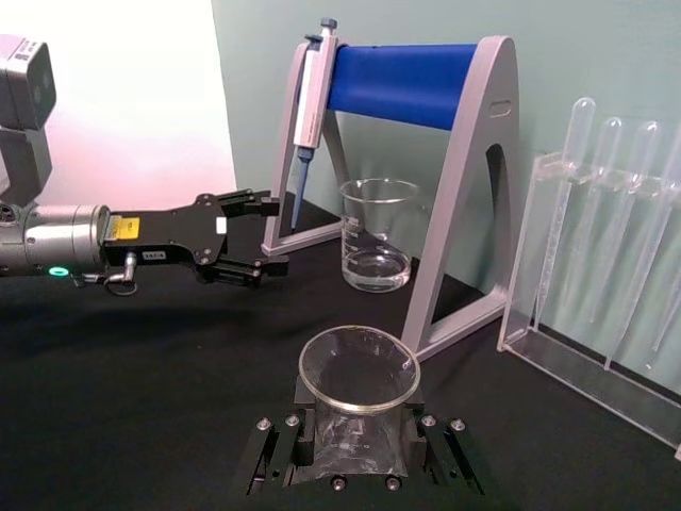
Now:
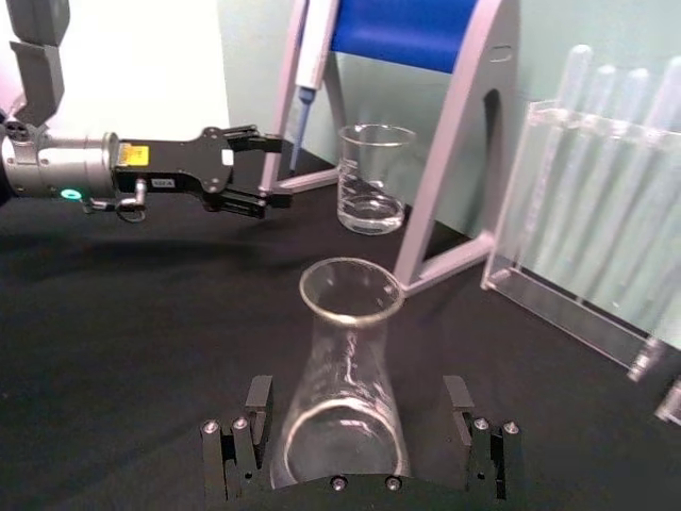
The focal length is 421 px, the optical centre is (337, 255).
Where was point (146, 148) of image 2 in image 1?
[137, 220]
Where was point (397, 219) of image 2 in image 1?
[404, 274]
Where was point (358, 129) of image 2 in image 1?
[359, 184]
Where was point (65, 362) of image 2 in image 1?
[45, 455]
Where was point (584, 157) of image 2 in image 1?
[598, 209]
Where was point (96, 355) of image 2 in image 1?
[80, 444]
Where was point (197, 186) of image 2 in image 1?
[189, 258]
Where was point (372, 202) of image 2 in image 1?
[378, 258]
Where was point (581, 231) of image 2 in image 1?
[601, 287]
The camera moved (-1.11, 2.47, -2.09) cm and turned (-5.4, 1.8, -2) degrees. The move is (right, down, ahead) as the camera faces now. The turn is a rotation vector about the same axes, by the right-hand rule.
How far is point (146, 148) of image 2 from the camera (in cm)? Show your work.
Same point in image 1: (137, 220)
Lens distortion: small
Without the rotation = (137, 220) rotated by (5.4, -1.8, 2) degrees = (120, 171)
Shift in x = 120 − 146 = -26 px
Pixels from centre = 120 − 337 = -217 px
Depth = (focal length × move right − pixels from centre × move ahead) / shift = (421 × (-1.11) − (-217) × (-2.09)) / (-26) = (-467.31 − 453.53) / (-26) = -920.84 / (-26) = 35.4 cm
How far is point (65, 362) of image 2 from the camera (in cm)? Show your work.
Same point in image 1: (45, 455)
Lens distortion: small
Without the rotation = (45, 455) rotated by (5.4, -1.8, 2) degrees = (31, 402)
Shift in y = 402 − 362 = 40 px
Pixels from centre = 402 − 255 = 147 px
Depth = (focal length × move down − pixels from centre × move ahead) / shift = (421 × 2.47 − 147 × (-2.09)) / 40 = (1039.87 − (-307.23)) / 40 = 1347.1 / 40 = 33.7 cm
